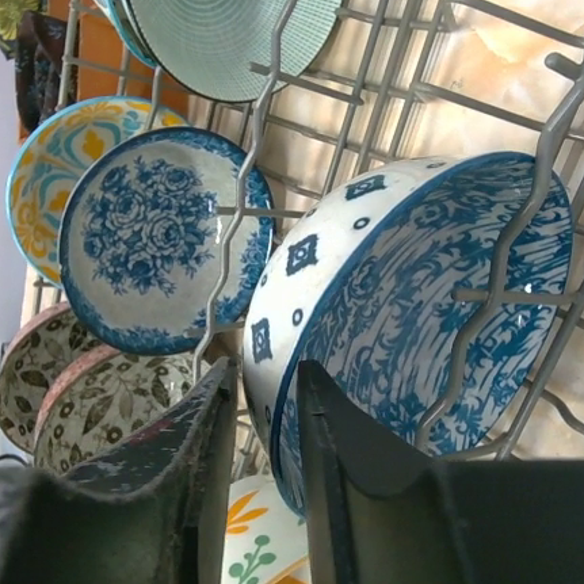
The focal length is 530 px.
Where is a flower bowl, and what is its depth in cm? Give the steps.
Location: (67, 145)
Edges: (20, 251), (105, 98)
Apparent size = sqrt((105 - 20)**2 + (251 - 98)**2) = 175 px
Physical size ~ 9.4 cm
Distance from the camera = focal length * physical size / apparent size = 530 * 9.4 / 175 = 28.5 cm
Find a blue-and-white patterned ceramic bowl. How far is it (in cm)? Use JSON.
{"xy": [352, 296], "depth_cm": 17.8}
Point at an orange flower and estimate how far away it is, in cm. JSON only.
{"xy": [241, 526], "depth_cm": 17.3}
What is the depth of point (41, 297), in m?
0.637
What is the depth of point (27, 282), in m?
0.683
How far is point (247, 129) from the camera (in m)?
0.322
